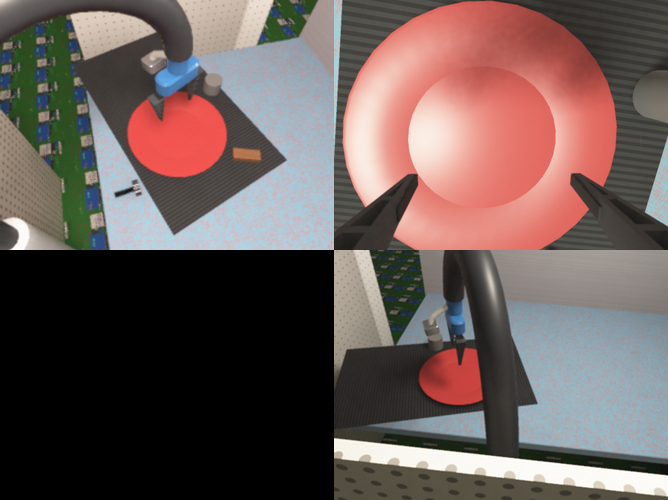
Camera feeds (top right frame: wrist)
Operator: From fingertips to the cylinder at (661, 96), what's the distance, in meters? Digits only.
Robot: 0.175
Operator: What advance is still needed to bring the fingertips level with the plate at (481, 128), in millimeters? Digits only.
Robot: 94
